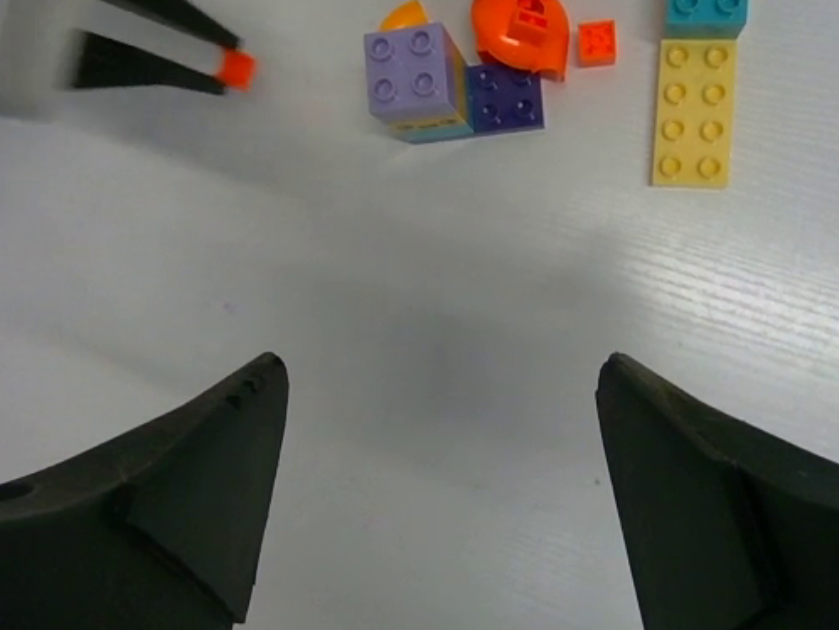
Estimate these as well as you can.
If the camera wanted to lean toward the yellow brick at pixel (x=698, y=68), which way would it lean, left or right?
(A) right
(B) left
A
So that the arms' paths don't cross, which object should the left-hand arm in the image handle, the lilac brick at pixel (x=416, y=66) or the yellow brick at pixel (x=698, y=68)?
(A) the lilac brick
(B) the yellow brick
A
